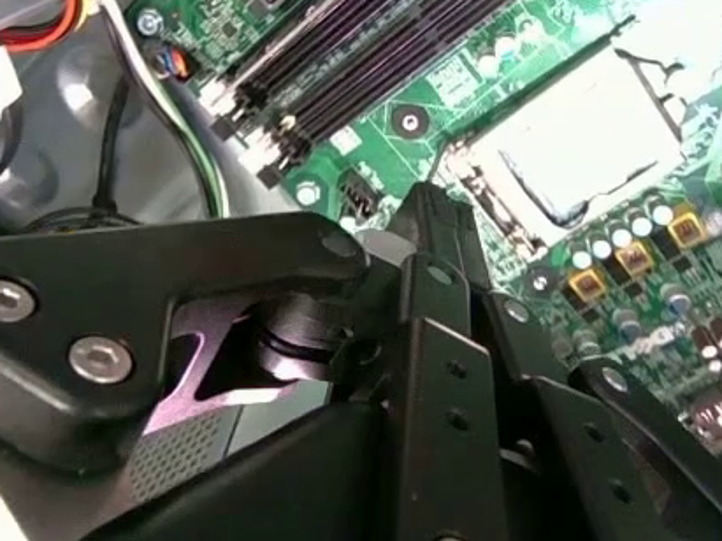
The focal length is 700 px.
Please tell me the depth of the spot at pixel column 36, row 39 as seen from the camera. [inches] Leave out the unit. 7.6
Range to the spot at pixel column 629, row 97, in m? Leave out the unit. 0.207
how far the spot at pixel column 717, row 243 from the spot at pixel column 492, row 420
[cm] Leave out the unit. 18.3
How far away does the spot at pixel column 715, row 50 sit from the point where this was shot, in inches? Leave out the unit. 7.9
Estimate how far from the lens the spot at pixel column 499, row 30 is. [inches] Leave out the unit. 8.1
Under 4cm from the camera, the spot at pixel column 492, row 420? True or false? false
